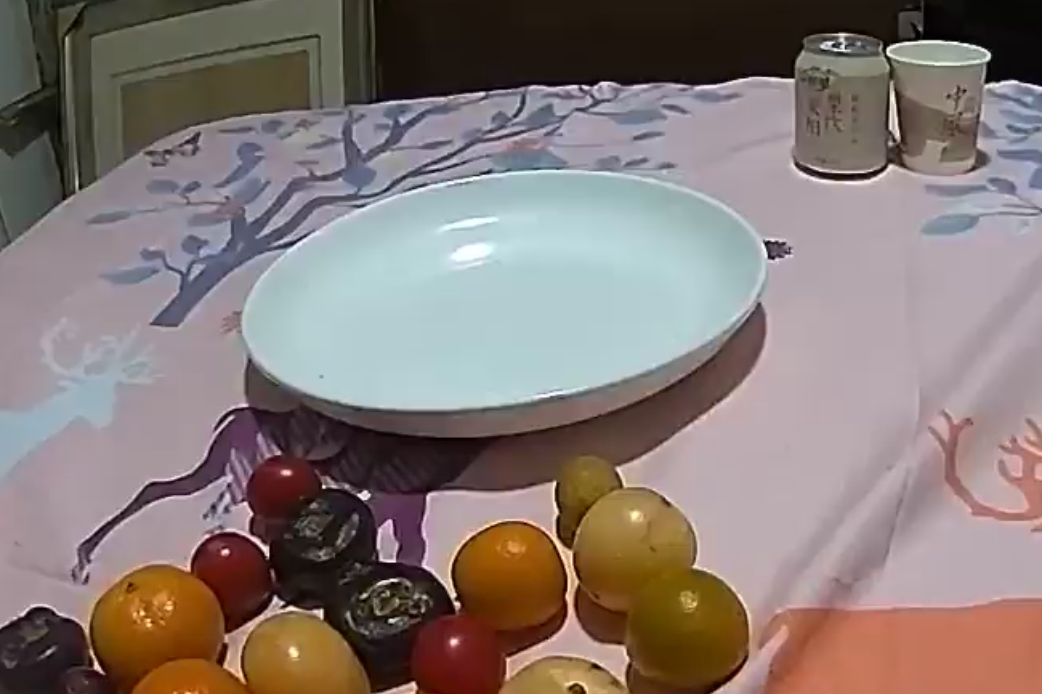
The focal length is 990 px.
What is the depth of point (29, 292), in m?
0.566
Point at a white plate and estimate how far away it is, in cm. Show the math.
Pixel: (520, 303)
Endpoints: (243, 340), (764, 269)
Size in pixels = sqrt((764 - 243)**2 + (340 - 269)**2) = 526 px
Actual size ~ 25.1 cm
Depth = focal length * actual size / size in pixels = 990 * 25.1 / 526 = 47.2 cm
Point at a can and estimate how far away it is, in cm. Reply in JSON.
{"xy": [840, 79], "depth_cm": 60.0}
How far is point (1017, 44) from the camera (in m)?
1.292
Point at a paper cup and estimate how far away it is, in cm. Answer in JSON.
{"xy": [938, 79], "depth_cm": 59.7}
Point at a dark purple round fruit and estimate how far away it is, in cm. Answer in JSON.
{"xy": [39, 649], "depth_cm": 29.3}
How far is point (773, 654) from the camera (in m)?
0.294
